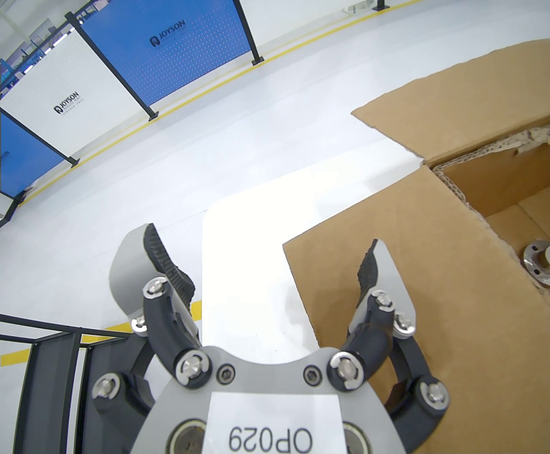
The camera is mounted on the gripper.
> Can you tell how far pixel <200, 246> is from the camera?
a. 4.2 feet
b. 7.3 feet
a.
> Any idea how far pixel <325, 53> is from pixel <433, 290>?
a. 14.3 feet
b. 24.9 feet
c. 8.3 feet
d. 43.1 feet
c.
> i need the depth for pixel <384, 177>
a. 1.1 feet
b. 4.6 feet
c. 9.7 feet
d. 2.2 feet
a.
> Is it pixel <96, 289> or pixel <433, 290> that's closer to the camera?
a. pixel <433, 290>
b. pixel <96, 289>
a.
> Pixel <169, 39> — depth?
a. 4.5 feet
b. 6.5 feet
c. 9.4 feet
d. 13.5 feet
b.
